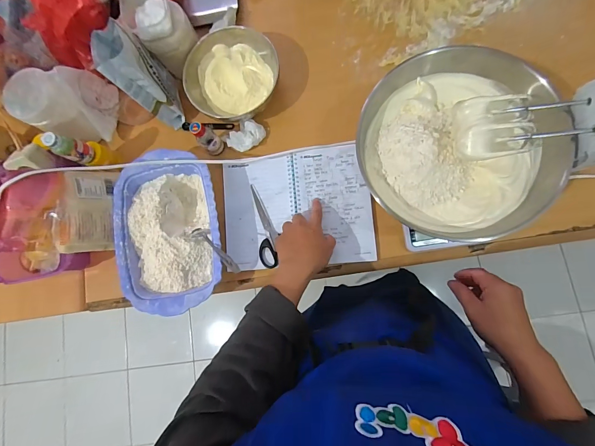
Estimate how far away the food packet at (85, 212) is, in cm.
50.6
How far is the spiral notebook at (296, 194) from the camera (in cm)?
54.8
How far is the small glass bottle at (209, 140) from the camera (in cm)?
54.2
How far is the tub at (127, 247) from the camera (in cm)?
53.7
